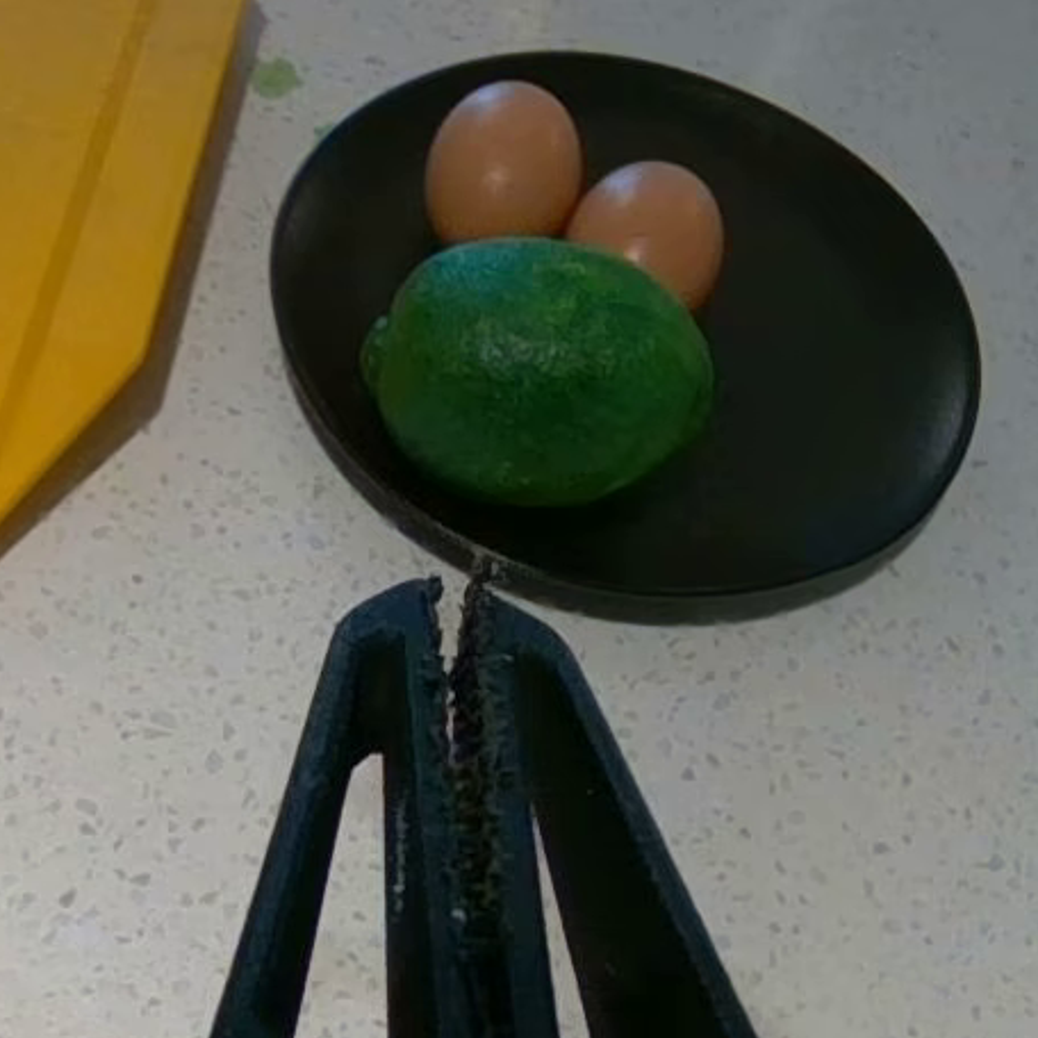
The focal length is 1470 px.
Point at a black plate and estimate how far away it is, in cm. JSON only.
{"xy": [806, 483], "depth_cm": 39.9}
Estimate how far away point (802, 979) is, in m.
0.342
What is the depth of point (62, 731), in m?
0.353
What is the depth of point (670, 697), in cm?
37.3
